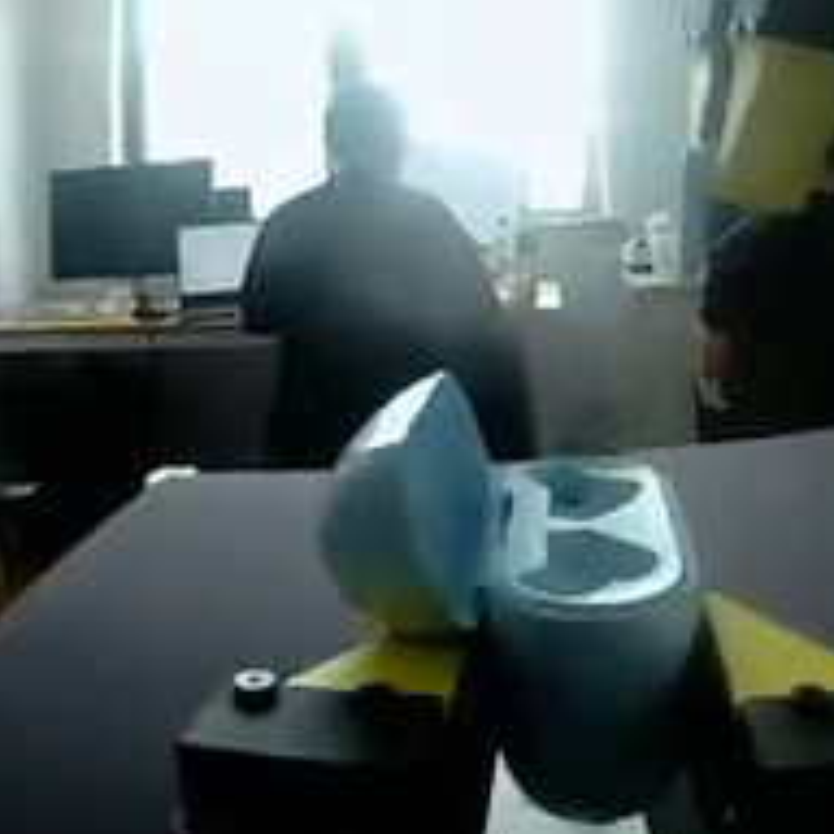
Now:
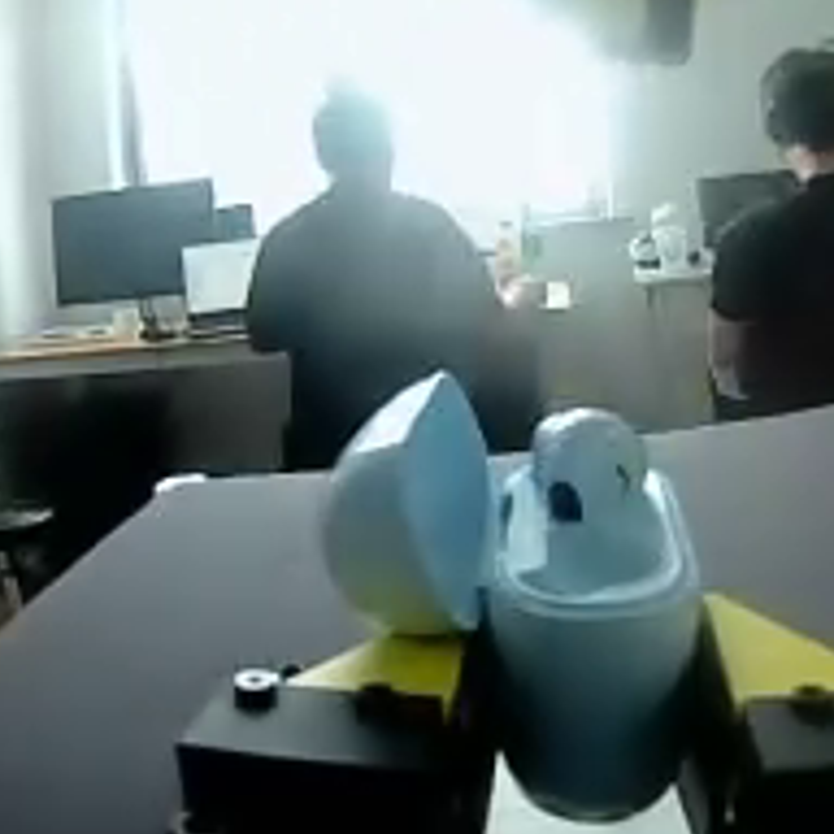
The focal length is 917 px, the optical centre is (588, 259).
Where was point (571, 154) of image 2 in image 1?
[567, 153]
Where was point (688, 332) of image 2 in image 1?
[676, 339]
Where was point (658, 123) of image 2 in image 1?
[654, 128]
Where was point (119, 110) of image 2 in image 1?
[123, 86]
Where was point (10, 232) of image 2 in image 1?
[8, 204]
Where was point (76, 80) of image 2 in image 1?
[81, 55]
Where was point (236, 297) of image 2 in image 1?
[231, 280]
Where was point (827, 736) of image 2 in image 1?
on the gripper
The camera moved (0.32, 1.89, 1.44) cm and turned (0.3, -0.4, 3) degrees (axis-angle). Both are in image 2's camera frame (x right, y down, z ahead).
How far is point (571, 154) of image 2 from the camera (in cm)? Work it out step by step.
In image 1: (567, 153)
Lens distortion: small
Without the rotation = (567, 153) rotated by (-0.3, 0.4, -3) degrees = (568, 159)
Shift in y = 159 − 154 = 5 px, too small to triangulate
Depth by eye ≈ 282.8 cm
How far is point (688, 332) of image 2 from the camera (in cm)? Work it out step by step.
In image 1: (676, 339)
Lens distortion: small
Without the rotation = (676, 339) rotated by (-0.3, 0.4, -3) degrees = (687, 339)
Shift in y = 339 − 332 = 7 px, too small to triangulate
Depth by eye ≈ 246.8 cm
